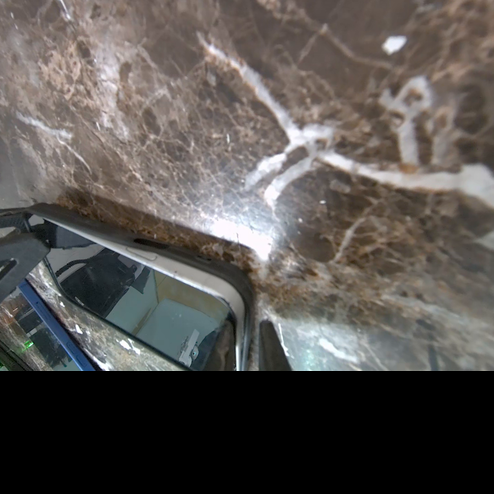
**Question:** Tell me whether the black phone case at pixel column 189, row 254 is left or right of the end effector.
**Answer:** left

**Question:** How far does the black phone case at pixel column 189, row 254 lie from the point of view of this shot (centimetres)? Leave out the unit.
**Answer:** 10

